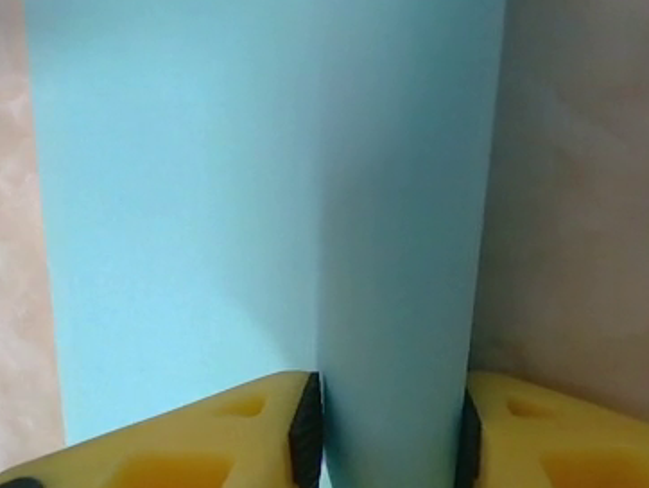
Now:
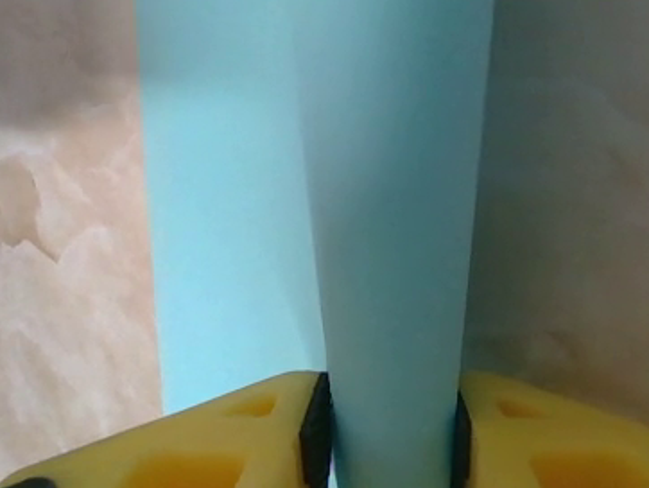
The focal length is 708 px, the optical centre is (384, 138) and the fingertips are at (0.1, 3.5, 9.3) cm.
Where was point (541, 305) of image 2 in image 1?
[492, 312]
